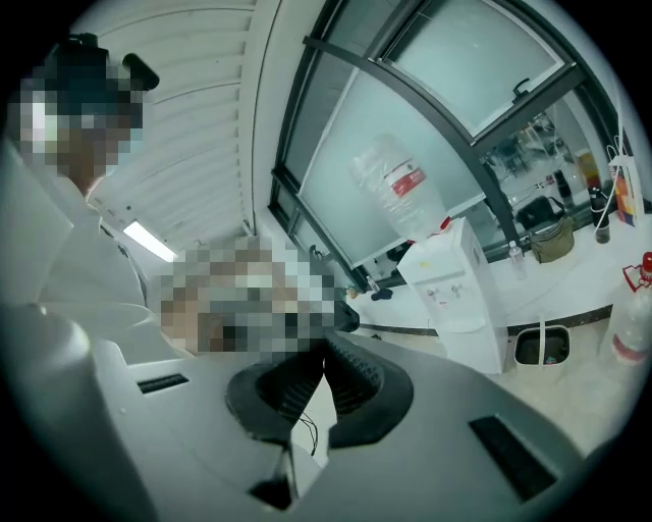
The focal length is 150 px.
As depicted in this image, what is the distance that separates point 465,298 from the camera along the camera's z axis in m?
0.480

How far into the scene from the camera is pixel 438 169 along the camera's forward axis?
2.583ft

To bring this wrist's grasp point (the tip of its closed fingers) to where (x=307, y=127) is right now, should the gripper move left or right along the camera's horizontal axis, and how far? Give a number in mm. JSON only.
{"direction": "left", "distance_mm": 198}

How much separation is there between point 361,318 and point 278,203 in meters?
2.467

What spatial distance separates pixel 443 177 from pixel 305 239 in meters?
2.149

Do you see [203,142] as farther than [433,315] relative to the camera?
Yes

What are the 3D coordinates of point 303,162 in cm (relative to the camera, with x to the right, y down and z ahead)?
(-28.7, -120.8, 176.5)

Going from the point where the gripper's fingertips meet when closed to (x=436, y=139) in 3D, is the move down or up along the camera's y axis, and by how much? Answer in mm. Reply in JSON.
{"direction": "up", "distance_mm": 782}

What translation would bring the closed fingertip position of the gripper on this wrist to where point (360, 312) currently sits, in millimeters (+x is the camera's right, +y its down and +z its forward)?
(455, 659, 1816)

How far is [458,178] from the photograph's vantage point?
28.47 inches

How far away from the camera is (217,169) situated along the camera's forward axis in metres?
1.648

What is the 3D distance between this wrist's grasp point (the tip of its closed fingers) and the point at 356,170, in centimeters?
63.8

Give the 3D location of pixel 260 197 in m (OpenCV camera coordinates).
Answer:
(-1.153, -1.069, 2.498)

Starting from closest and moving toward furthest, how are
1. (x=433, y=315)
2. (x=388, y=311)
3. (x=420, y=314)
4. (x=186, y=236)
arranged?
(x=433, y=315) < (x=420, y=314) < (x=388, y=311) < (x=186, y=236)

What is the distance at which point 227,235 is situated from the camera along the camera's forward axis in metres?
3.089

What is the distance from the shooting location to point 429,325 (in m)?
1.053

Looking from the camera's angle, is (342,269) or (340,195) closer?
(340,195)

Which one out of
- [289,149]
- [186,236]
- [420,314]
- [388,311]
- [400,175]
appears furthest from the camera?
[186,236]

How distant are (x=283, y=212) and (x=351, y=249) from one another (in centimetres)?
168.2

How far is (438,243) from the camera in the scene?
20.23 inches

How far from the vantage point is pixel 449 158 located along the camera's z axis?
0.695 meters

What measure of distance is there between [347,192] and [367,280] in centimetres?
115.7

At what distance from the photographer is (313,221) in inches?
80.28

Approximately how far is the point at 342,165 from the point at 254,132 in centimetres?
109.9

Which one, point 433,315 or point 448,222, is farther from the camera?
point 433,315

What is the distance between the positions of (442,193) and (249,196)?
2663 millimetres

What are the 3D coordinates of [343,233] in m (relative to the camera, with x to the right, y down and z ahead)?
(0.219, -0.290, 1.846)
